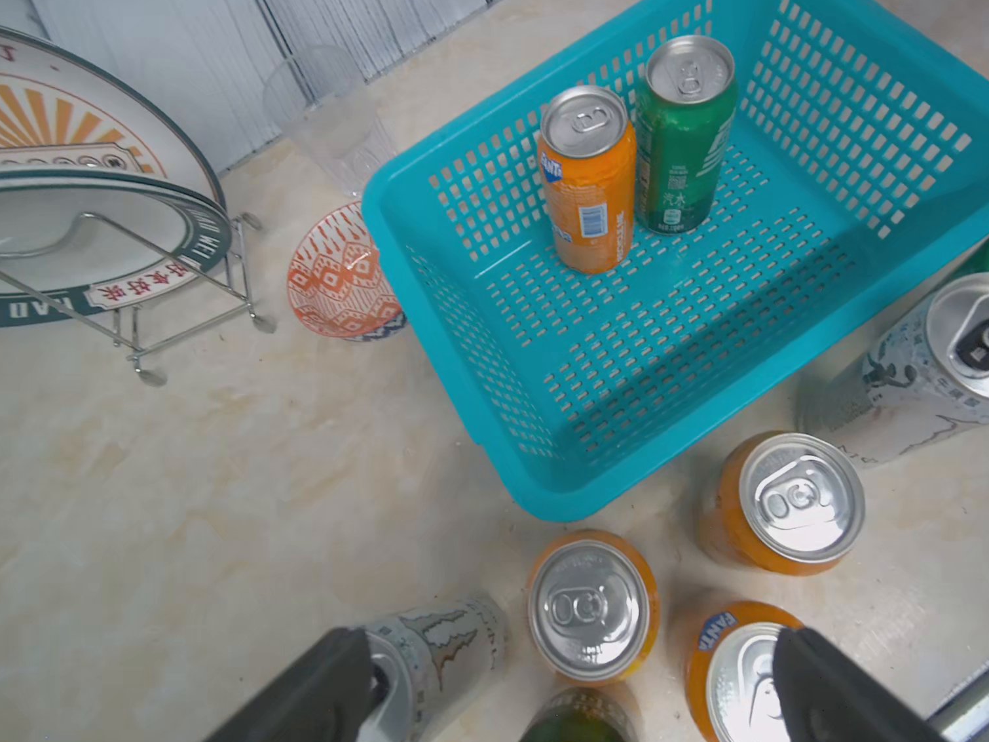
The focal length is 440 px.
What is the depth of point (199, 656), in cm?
32.2
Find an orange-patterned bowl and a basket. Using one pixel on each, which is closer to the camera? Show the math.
Orange-patterned bowl: pixel (343, 300), depth ≈ 38.3 cm
Basket: pixel (885, 158), depth ≈ 30.3 cm
Depths: 30.3 < 38.3
Closer to the camera: basket
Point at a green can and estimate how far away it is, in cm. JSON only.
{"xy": [688, 93], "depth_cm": 27.0}
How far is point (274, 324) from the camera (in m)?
0.400
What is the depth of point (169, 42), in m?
0.405
